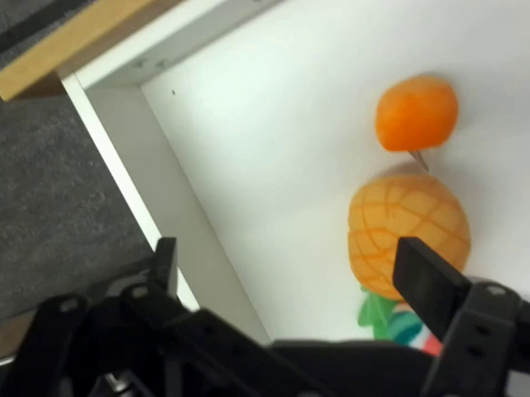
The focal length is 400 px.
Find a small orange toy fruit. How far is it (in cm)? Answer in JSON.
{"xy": [417, 113], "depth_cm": 27.4}
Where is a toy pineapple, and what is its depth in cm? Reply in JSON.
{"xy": [395, 215], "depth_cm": 28.4}
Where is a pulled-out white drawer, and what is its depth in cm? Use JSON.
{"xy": [116, 159], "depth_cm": 29.9}
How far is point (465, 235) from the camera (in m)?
0.28
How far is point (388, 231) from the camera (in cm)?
28.5
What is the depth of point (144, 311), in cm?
10.7
